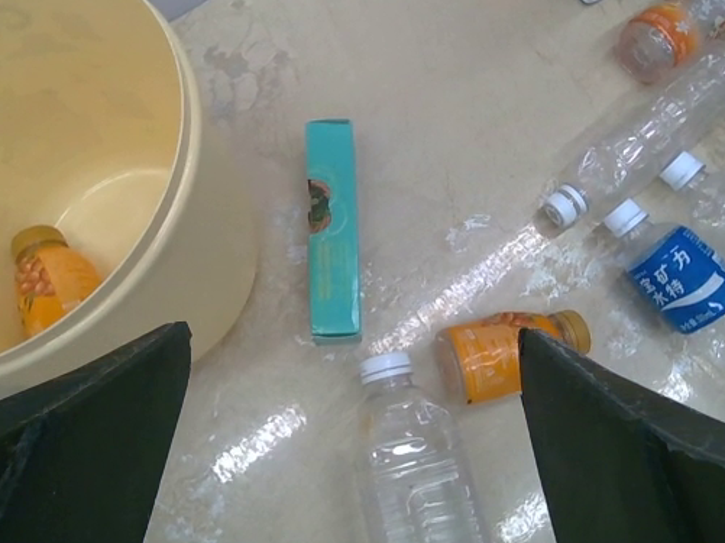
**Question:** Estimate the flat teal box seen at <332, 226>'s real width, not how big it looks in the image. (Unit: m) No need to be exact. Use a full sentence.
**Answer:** For the flat teal box seen at <332, 226>, the width is 0.04 meters.

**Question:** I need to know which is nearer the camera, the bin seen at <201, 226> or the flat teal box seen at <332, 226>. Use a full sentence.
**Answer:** Of the bin seen at <201, 226> and the flat teal box seen at <332, 226>, the lower depth value goes to the bin.

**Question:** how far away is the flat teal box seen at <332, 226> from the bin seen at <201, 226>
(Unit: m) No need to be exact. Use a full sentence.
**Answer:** The segment joining the bin seen at <201, 226> and the flat teal box seen at <332, 226> has a length of 0.17 meters.

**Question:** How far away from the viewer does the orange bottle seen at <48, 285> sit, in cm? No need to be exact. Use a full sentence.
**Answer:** The orange bottle seen at <48, 285> lies at roughly 41 centimeters from the camera.

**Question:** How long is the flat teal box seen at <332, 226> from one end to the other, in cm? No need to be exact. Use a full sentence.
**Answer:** From one end to the other, the flat teal box seen at <332, 226> is roughly 19 centimeters.

